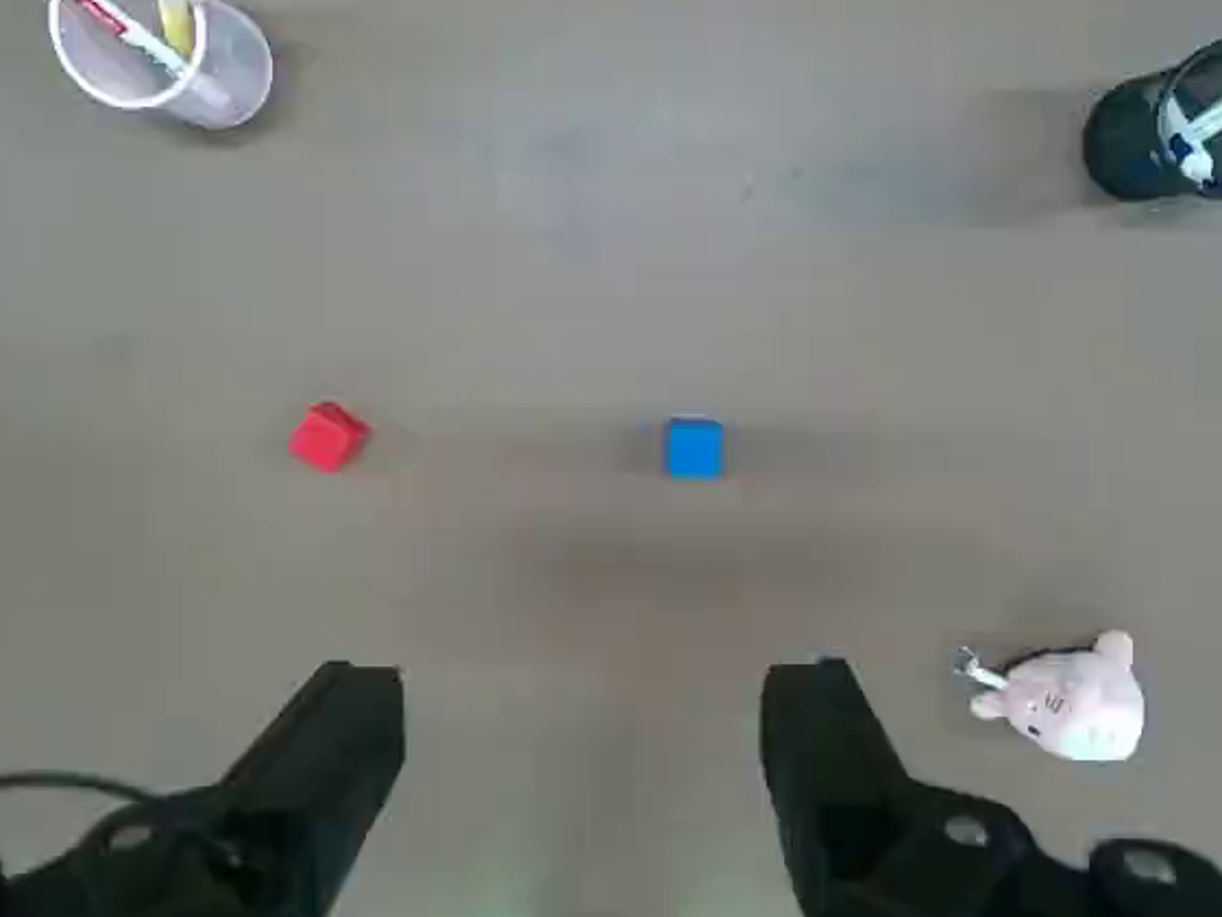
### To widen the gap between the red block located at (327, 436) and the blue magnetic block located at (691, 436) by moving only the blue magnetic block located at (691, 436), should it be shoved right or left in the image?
right

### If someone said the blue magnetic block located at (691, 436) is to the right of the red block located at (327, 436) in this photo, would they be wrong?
no

